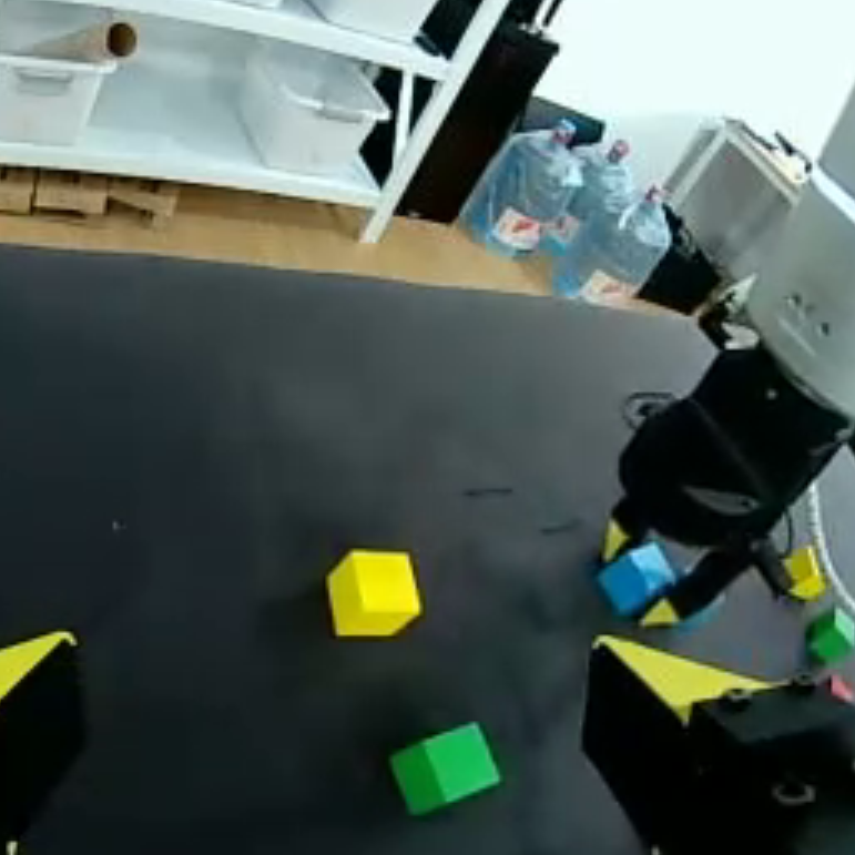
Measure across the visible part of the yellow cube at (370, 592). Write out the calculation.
Actual size ≈ 3.9 cm
Edges: (331, 592), (417, 592)
Size in the image = 417 - 331 = 86 px
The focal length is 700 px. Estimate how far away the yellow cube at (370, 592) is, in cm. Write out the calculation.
Depth = focal length · actual size / size in the image = 700 · 3.9 / 86 = 31.7 cm
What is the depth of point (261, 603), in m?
0.307
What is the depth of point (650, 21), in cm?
209.7
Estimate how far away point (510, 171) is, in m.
2.068
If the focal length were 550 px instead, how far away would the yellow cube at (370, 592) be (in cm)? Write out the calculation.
Depth = focal length · actual size / size in the image = 550 · 3.9 / 86 = 24.9 cm
